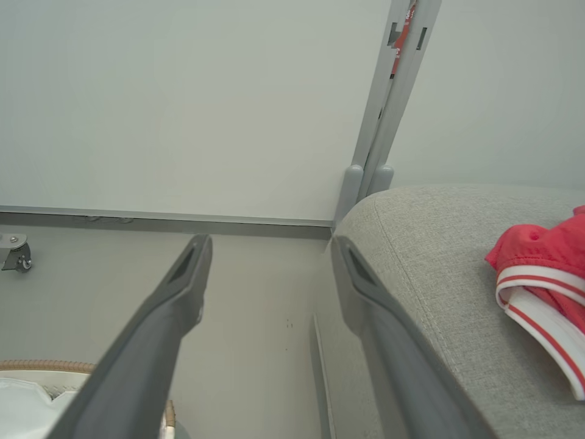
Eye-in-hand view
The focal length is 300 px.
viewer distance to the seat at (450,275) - 11.2 inches
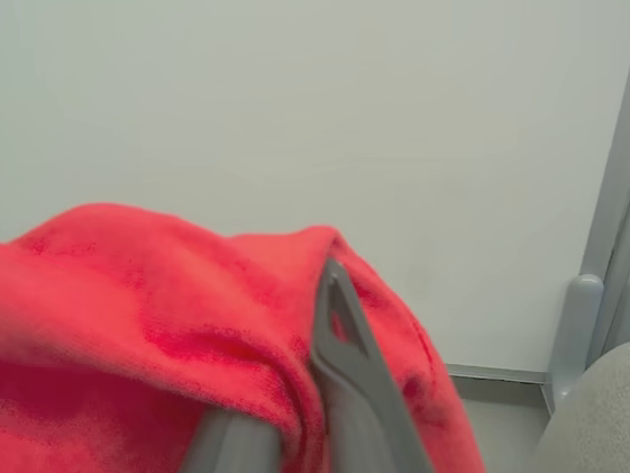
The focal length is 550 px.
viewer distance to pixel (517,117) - 23.9 inches
